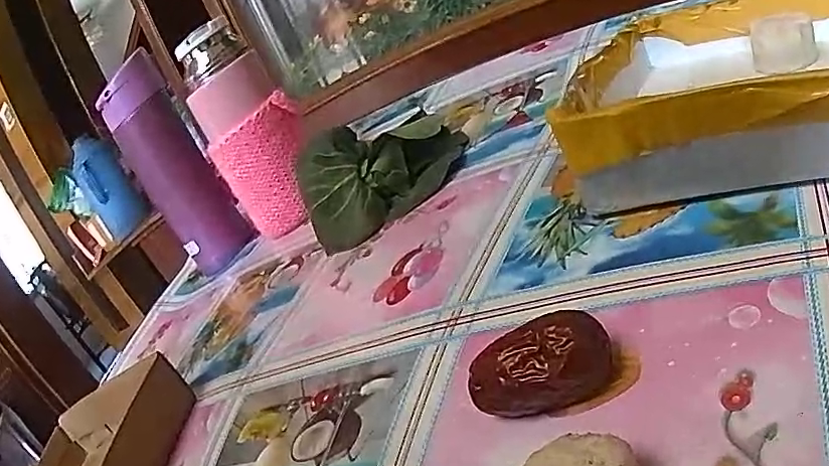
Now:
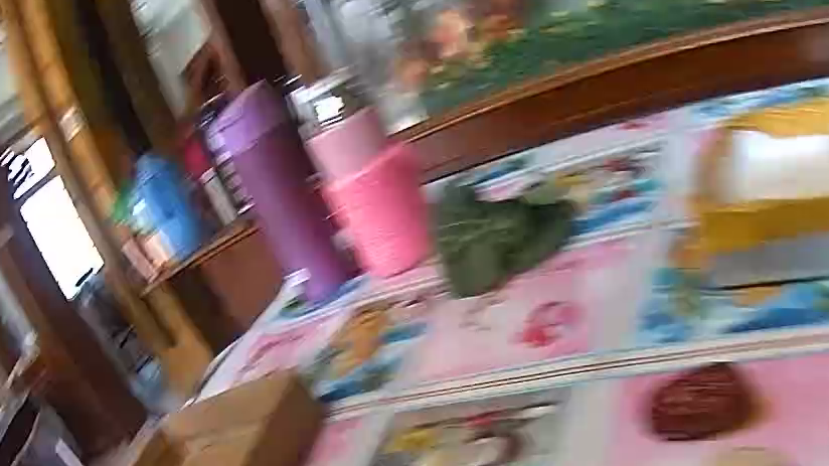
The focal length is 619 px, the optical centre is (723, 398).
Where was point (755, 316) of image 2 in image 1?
[635, 247]
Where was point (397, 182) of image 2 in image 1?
[275, 134]
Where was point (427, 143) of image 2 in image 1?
[354, 94]
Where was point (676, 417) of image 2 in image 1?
[508, 388]
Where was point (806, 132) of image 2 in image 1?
[721, 34]
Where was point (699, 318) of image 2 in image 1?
[571, 255]
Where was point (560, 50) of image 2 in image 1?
out of view
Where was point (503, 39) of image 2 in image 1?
out of view
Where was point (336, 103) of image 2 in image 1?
[209, 57]
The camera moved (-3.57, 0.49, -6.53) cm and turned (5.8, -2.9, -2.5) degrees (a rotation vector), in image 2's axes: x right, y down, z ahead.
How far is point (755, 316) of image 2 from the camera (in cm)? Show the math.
Match in image 1: (635, 247)
Lens distortion: small
Corrected for the turn = (635, 247) rotated by (-5.8, 2.9, 2.5) degrees = (673, 310)
Disparity in x = 673 - 755 = -82 px
Pixels from centre = 673 - 723 = -50 px
Depth = (focal length * move right - pixels from centre * move ahead) / disparity = (619 * (-3.57) - (-50) * (-6.53)) / (-82) = (-2209.83 - 326.5) / (-82) = -2536.33 / (-82) = 30.9 cm
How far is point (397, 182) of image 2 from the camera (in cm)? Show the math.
Match in image 1: (275, 134)
Lens distortion: too large to triangulate
Estimated depth: about 43.9 cm
